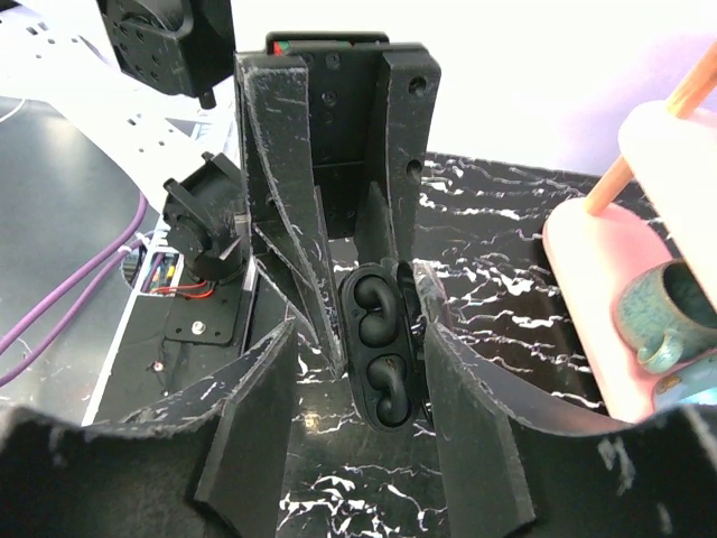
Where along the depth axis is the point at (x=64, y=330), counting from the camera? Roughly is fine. It's roughly 45 cm from the lens.
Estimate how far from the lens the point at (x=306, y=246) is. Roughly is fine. Close to 17 cm.
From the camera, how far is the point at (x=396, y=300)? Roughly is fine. Roughly 17 cm from the viewpoint.
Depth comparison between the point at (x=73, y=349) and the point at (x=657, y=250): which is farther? The point at (x=657, y=250) is more distant.
